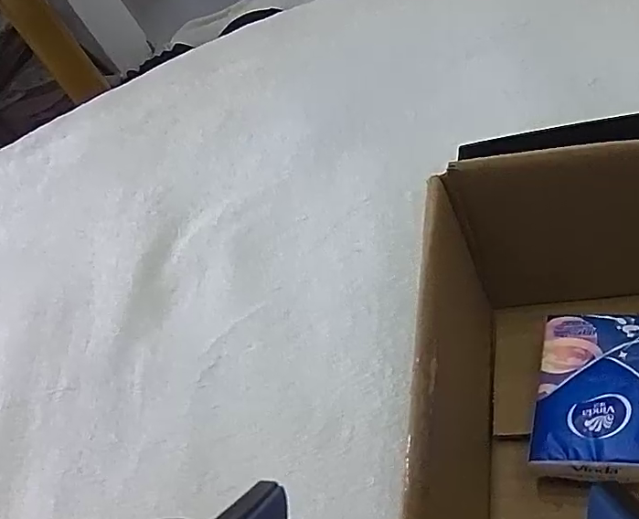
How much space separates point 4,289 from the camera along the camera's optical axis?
23.99 inches

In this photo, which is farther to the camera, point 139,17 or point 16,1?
point 139,17

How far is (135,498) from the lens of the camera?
378mm

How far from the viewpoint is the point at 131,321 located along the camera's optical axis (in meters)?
0.483

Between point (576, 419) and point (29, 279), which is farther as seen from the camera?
point (29, 279)

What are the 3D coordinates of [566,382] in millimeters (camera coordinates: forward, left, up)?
(257, -98, -49)

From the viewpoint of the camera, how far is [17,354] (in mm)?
533

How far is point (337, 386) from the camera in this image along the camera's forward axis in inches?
14.24

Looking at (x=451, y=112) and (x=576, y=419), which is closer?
(x=576, y=419)

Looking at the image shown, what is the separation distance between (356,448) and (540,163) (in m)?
0.168

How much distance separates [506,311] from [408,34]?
0.319 meters

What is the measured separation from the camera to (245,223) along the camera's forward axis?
0.490 metres

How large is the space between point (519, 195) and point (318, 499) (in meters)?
0.176

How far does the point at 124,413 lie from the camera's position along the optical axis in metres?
0.429

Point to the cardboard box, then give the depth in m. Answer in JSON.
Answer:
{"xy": [448, 363], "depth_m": 0.242}

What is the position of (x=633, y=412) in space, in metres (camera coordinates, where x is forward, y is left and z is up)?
(0.236, -0.119, -0.058)

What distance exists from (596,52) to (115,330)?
15.75 inches

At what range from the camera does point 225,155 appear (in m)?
0.559
